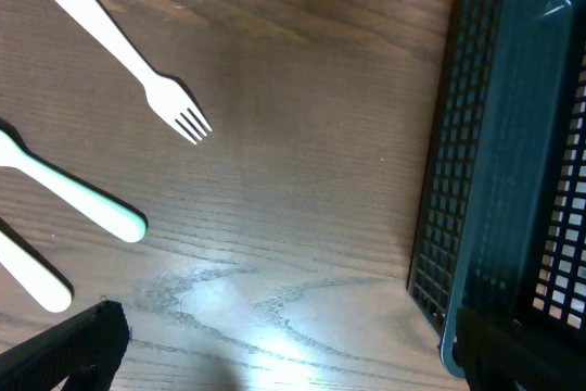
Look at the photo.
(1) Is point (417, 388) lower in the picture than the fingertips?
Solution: Yes.
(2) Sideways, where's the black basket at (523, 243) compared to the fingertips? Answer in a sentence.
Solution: The lateral move that lines the hand up with the black basket at (523, 243) is 20.5 centimeters to the right.
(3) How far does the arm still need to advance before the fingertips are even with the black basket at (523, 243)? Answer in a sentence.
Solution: Looking down the gripper's axis, the fingertips are behind the black basket at (523, 243) by 18.2 centimeters.
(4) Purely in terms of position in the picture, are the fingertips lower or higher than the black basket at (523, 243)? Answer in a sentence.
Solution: In the picture, the fingertips appear lower than the black basket at (523, 243).
